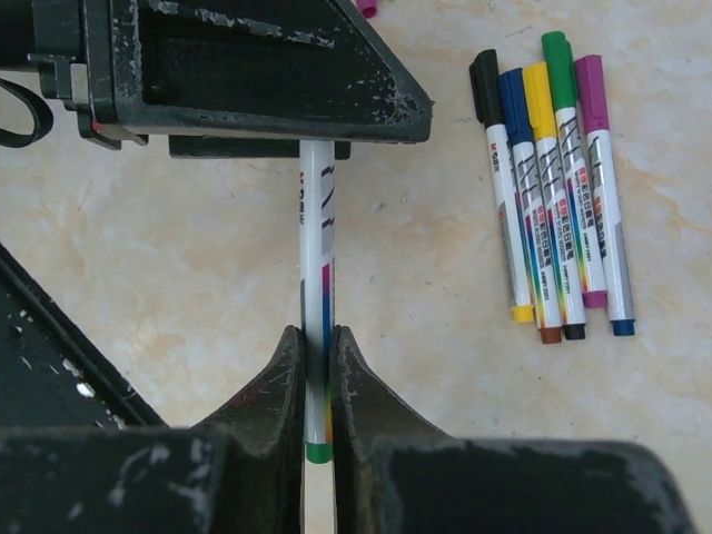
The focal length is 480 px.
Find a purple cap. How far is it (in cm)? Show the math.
Pixel: (590, 72)
Edges: (587, 56), (596, 129)
Apparent span = √((596 - 587)² + (129 - 56)²) = 74 px
True span ≈ 3.7 cm
Depth = focal length × true span / apparent span = 480 × 3.7 / 74 = 24.0 cm
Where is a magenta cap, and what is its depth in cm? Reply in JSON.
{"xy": [596, 297], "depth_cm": 22.2}
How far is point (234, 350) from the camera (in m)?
0.261
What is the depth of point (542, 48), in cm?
25.3
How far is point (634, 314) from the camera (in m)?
0.227
